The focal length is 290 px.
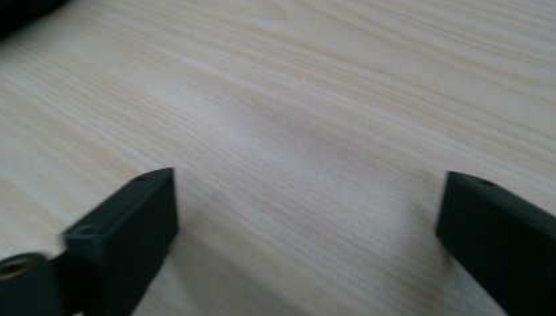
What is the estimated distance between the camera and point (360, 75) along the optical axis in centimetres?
13.2

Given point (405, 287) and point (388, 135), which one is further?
point (388, 135)

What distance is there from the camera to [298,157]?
0.11 meters

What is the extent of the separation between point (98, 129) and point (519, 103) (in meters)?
0.18

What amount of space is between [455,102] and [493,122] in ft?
0.06

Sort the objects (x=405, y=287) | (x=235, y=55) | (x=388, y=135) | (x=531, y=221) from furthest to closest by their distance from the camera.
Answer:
(x=235, y=55) → (x=388, y=135) → (x=405, y=287) → (x=531, y=221)

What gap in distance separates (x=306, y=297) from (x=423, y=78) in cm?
10.6

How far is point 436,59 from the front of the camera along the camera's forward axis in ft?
0.45

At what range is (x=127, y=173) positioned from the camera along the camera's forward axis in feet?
0.37

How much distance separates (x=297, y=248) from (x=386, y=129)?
0.200ft

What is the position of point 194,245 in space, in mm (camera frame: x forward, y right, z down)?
(99, -29, 30)

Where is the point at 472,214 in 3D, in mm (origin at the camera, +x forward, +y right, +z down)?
(73, 50, 14)

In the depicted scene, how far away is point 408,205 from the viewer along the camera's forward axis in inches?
4.13

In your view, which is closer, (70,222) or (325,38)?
(70,222)

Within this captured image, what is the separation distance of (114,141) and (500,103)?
0.538 feet

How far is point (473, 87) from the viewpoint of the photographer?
12.9 cm

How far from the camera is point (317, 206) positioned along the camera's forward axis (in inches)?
4.14

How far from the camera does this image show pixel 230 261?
0.10m

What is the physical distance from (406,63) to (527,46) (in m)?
0.06

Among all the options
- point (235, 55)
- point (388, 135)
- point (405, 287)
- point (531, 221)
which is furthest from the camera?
point (235, 55)

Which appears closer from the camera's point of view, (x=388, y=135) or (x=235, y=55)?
(x=388, y=135)

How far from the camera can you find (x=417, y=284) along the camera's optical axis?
93 millimetres

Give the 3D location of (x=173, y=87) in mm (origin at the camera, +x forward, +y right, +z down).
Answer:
(130, -47, -32)
